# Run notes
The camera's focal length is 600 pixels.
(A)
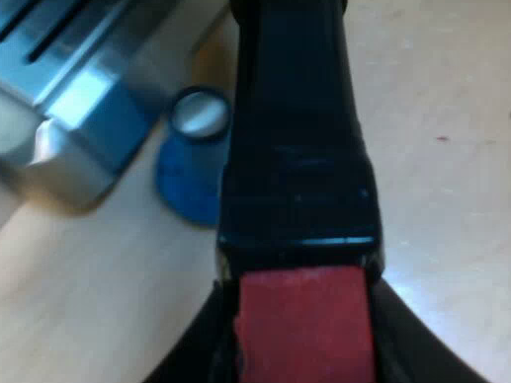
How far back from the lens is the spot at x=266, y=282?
9.2 cm

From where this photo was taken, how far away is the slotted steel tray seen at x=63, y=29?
23.8 cm

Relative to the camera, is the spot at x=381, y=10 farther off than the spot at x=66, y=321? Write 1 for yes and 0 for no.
1

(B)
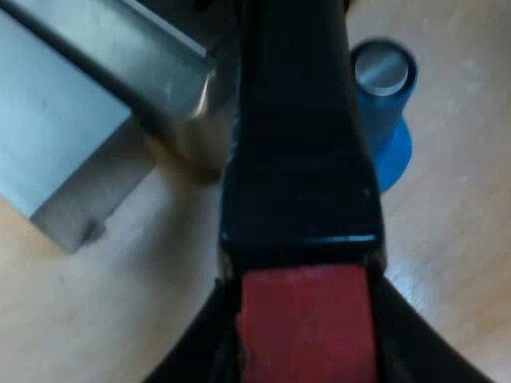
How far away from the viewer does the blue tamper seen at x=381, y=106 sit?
19.9 cm

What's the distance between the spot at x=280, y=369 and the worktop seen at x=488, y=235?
19.2 cm

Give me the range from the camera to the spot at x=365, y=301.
9.1 cm

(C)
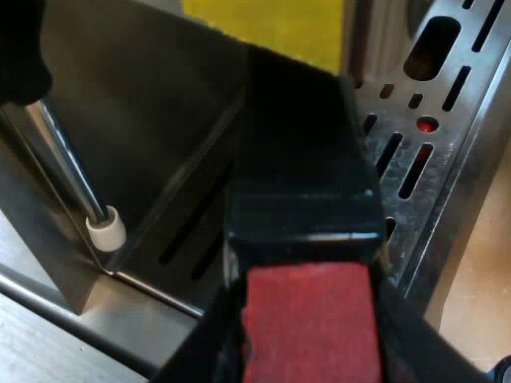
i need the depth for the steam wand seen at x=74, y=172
20.3 cm

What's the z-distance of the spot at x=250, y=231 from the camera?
9.2 cm

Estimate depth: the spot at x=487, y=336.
29.1 cm

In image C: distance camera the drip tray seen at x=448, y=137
29.4 cm

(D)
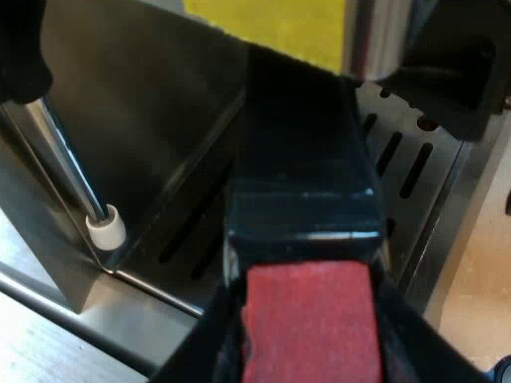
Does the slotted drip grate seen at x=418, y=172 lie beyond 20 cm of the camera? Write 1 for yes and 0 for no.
1

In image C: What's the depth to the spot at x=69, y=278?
23.9 cm

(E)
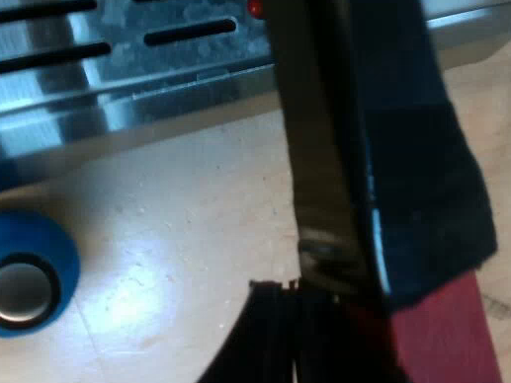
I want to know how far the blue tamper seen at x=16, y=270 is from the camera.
22.3 cm

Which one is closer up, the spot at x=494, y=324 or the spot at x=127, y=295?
the spot at x=127, y=295

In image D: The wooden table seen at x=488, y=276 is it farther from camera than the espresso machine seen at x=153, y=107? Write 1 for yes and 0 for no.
1

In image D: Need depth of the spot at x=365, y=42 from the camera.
6.8 cm

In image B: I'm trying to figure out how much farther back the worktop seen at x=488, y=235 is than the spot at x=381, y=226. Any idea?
15.9 cm

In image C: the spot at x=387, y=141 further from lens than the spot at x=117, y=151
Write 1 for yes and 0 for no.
1

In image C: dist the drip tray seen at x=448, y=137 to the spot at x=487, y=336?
9.9 cm

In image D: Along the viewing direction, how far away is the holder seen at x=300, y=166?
9.6 cm

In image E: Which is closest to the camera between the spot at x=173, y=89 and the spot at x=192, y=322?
the spot at x=173, y=89

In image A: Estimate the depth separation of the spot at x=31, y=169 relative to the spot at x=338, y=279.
13.8 cm

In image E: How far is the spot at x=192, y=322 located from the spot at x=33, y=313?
8.2 cm

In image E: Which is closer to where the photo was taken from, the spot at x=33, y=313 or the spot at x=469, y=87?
the spot at x=33, y=313

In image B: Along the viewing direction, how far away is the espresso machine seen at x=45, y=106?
21.5 cm

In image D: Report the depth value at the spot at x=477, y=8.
14.3 cm

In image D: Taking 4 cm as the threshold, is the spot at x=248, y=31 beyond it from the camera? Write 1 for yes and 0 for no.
1

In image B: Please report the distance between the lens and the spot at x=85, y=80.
21.8 cm

